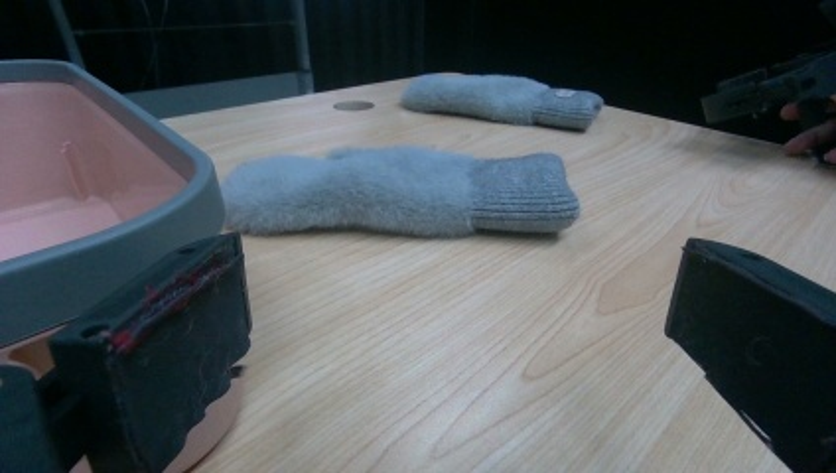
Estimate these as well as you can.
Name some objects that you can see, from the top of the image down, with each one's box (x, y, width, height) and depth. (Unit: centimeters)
1. gray fuzzy sock: [400, 75, 203, 55], 46.7 cm
2. gray fuzzy sock: [221, 148, 359, 88], 25.6 cm

